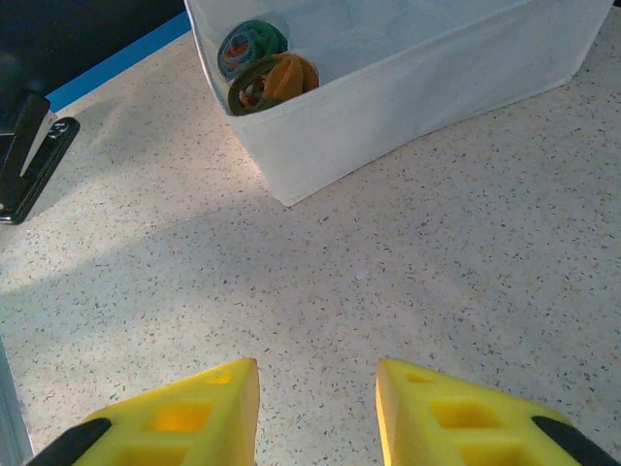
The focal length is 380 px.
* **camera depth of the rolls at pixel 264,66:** 31.7cm.
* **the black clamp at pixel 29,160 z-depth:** 42.6cm.
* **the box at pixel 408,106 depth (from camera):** 32.3cm.
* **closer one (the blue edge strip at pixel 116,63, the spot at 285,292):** The spot at 285,292.
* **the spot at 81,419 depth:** 29.4cm.
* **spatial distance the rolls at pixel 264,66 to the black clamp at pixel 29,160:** 30.6cm.
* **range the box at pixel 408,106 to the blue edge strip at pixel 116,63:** 46.4cm.
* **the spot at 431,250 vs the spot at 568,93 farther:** The spot at 568,93.
